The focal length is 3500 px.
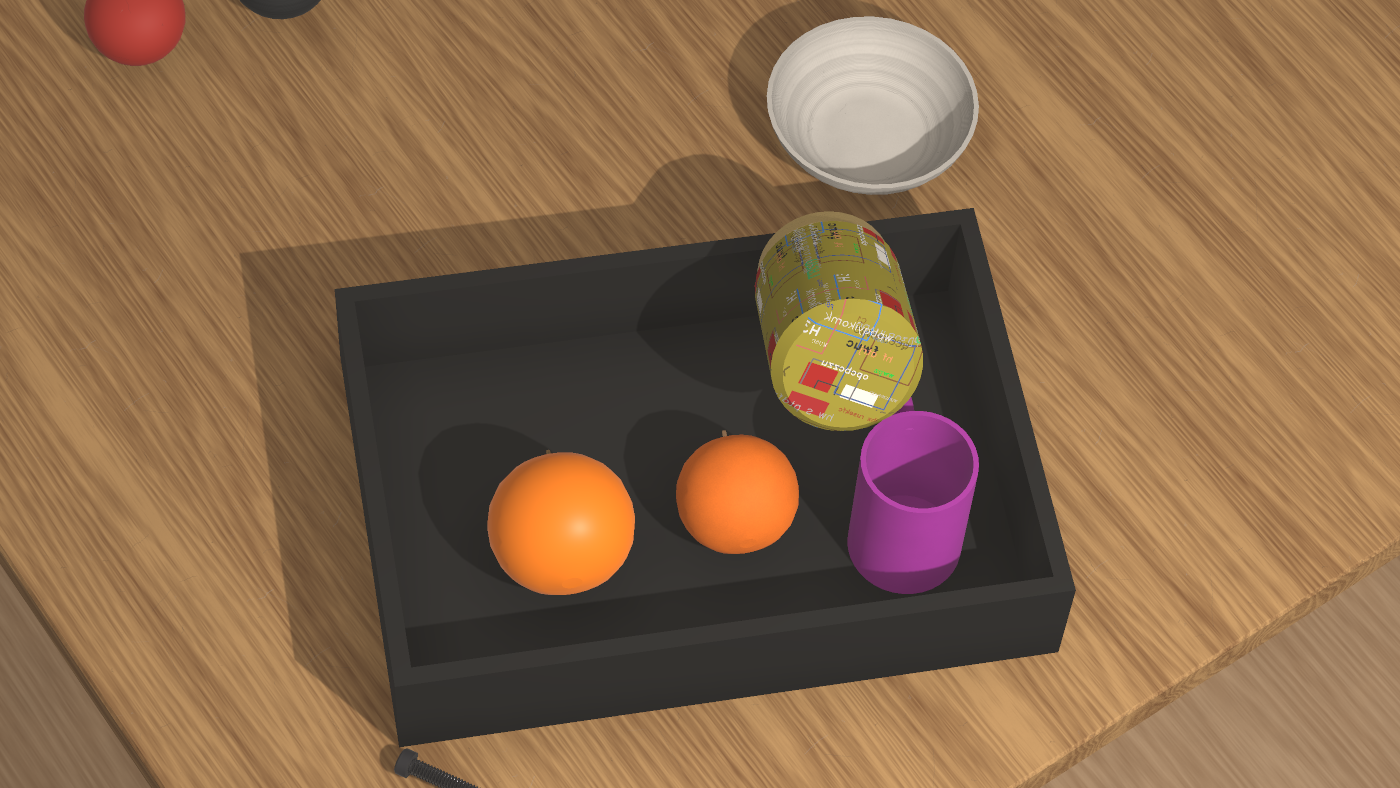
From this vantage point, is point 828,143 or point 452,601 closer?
point 452,601

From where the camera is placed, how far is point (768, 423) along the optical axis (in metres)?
2.076

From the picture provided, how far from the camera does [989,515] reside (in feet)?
6.723

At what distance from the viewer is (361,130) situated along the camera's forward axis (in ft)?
7.144

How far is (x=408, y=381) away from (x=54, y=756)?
0.714 m

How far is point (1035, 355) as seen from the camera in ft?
6.929

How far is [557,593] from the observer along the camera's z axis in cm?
197.9

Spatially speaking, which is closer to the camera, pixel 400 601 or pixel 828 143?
pixel 400 601

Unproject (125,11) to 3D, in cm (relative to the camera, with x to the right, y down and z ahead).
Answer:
(-35.3, -23.5, 215.1)

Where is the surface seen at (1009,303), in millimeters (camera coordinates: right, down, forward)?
(188, -55, 2131)

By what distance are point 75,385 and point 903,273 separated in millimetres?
497

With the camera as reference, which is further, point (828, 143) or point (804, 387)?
point (828, 143)

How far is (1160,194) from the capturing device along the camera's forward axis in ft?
7.145

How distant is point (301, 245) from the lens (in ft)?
6.992

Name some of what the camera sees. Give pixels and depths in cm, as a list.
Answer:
- mug (915, 478): 203.1 cm

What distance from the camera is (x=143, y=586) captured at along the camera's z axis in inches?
78.92

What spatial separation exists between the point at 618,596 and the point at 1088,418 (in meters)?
0.307

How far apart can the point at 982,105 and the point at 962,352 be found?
18.7cm
